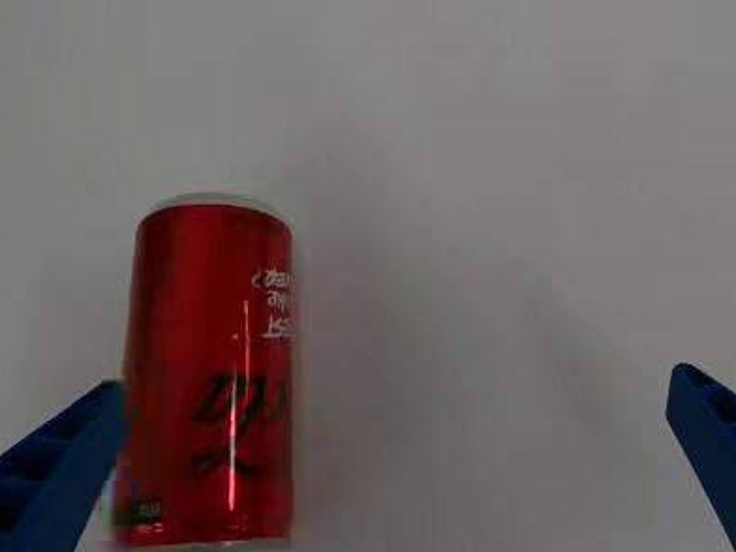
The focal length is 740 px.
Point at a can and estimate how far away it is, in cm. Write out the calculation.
Position in the image: (209, 378)
Opposite edges: (202, 199), (202, 547)
Span in the image = 547 − 199 = 348 px
True span ≈ 10.0 cm
Distance from the camera = focal length × true span / span in the image = 740 × 10.0 / 348 = 21.3 cm
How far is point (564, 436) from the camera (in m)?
0.24
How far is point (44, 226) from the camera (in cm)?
29.0
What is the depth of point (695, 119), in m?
0.29
